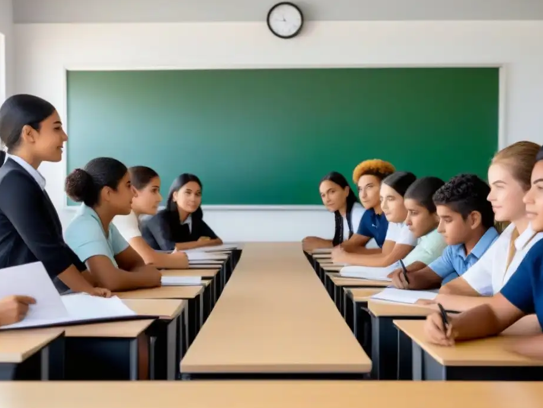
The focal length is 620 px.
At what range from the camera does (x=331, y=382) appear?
1250 mm

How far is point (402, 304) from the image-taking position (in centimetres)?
222

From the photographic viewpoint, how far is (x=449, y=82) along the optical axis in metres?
5.98

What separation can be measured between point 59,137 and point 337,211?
2.91 metres

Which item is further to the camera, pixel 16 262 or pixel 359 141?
pixel 359 141

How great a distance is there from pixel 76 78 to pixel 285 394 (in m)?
5.47

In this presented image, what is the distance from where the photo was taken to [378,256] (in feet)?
12.1

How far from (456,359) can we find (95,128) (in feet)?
17.1

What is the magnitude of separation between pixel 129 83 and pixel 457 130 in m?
3.21

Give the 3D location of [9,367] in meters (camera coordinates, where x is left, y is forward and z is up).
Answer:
(0.61, 1.47, -0.38)

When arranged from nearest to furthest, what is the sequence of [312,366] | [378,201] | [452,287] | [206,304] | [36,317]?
[312,366] → [36,317] → [452,287] → [206,304] → [378,201]

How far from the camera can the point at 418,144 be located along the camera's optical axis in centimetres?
601

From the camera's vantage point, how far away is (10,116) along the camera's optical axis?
2.22 metres

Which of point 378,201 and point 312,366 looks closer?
point 312,366

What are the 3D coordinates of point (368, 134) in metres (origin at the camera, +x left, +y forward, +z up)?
(-0.94, 6.04, 0.68)

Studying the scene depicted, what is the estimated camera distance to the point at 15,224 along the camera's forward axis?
2061mm

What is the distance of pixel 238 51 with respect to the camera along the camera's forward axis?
19.6ft

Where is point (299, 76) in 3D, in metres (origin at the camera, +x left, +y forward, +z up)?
(-0.27, 6.01, 1.23)

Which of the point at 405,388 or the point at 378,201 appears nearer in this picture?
the point at 405,388

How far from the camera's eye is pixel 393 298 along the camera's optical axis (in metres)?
2.30

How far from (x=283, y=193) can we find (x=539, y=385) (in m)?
4.96

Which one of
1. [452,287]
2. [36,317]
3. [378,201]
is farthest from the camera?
[378,201]

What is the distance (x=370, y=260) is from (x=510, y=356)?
2.10 meters
